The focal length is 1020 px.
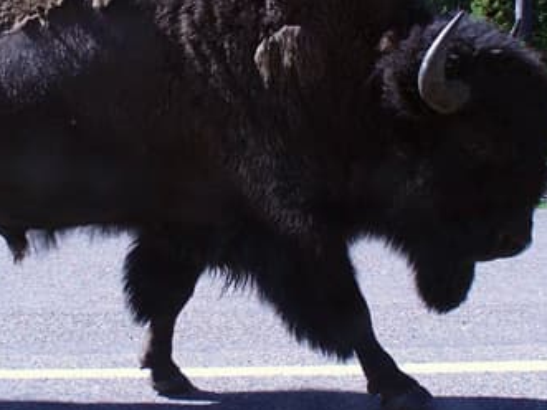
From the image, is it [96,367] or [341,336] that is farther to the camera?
[96,367]

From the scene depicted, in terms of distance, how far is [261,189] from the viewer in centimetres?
384

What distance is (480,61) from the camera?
3.93 m

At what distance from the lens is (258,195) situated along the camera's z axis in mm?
3856

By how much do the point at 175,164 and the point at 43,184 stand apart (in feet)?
1.84

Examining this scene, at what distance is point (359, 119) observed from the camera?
12.9ft

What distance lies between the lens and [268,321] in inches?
212

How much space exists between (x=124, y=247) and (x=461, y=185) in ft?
14.4

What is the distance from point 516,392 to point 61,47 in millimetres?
2294

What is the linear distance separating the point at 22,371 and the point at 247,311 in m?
1.45

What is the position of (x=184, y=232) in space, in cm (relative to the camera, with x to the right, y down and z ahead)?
(-36, 11, 414)

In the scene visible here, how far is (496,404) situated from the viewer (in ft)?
13.2

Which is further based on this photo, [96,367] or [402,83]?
[96,367]

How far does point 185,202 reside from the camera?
4.06 m

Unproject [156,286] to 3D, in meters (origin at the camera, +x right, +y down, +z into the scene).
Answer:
(-0.49, 0.34, 4.25)

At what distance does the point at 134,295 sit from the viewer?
4.27 m

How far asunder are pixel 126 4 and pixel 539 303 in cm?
290

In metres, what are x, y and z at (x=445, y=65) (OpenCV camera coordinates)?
(0.64, -0.52, 3.81)

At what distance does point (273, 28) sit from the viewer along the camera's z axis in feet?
12.9

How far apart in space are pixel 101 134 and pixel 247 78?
24.6 inches
